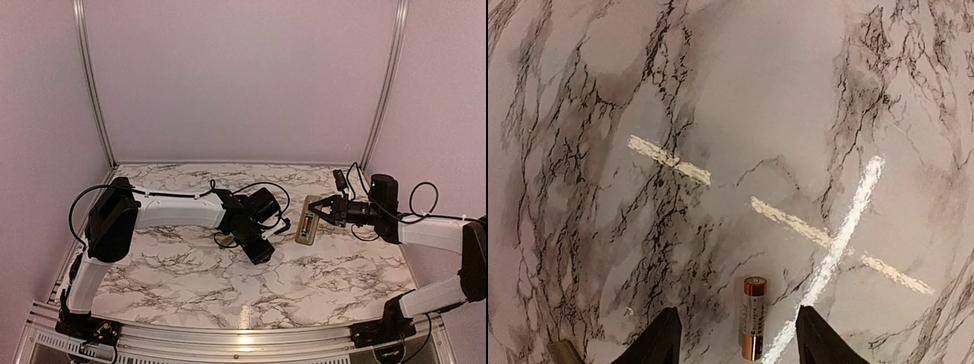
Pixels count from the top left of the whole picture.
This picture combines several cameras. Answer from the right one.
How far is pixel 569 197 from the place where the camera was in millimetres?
113

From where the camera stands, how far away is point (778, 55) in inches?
4.50

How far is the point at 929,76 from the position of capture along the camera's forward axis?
0.378 feet

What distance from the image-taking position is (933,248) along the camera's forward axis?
11.6cm

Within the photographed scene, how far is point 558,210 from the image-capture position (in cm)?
11.3

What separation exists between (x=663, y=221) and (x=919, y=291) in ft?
0.486

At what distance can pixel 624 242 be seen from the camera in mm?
114

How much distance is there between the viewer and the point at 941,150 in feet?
0.379

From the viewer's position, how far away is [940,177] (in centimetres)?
11.5

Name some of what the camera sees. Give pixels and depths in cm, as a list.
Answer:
- marble-patterned table [716,91]: 11.4 cm

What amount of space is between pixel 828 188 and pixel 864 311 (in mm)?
71

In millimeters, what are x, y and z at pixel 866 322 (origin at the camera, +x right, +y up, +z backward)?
(71, -74, -115)

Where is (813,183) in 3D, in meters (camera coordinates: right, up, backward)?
(0.036, 0.002, -0.115)

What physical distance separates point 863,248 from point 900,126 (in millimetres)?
68

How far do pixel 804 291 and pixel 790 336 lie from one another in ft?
0.088
